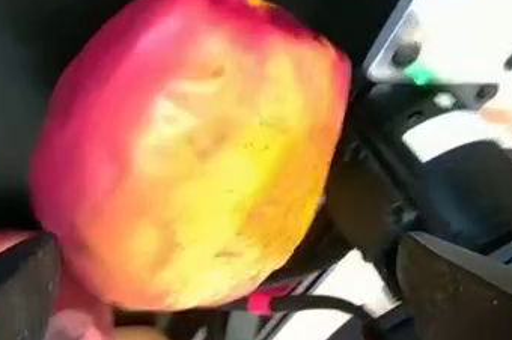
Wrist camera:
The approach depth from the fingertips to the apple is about 0.3 inches.
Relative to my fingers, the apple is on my left.
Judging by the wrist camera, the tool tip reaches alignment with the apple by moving up.
